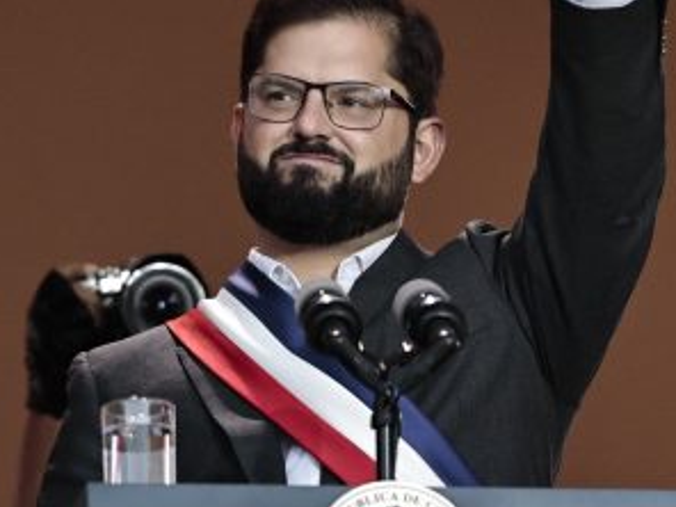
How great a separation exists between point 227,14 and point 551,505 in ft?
39.2

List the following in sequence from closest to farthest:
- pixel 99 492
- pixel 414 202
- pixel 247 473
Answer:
pixel 99 492, pixel 247 473, pixel 414 202

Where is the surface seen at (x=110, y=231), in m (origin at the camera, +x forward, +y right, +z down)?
(19.95, -0.52, -0.05)

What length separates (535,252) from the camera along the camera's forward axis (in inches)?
404

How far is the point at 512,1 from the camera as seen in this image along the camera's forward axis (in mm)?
20007

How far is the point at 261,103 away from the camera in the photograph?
1033 cm

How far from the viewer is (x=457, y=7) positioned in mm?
19958

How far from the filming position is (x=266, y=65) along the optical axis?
408 inches

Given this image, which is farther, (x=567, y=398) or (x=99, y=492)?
(x=567, y=398)

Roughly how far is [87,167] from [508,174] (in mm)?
980

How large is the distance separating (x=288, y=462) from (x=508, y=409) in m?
0.32

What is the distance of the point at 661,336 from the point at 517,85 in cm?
71

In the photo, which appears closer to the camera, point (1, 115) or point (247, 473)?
point (247, 473)

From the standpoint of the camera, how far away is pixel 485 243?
34.1ft

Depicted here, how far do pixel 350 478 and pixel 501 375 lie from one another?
514mm

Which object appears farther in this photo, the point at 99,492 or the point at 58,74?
the point at 58,74

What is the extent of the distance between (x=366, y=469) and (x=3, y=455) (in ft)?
34.0

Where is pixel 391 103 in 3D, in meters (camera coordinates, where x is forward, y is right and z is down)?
(10.31, 0.06, -0.18)

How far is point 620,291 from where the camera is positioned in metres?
10.2

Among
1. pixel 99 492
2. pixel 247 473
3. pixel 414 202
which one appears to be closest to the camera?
pixel 99 492

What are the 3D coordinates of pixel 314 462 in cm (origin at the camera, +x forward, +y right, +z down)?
(980, -3, 24)

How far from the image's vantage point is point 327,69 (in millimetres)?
10321

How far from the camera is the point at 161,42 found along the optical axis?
20027 millimetres
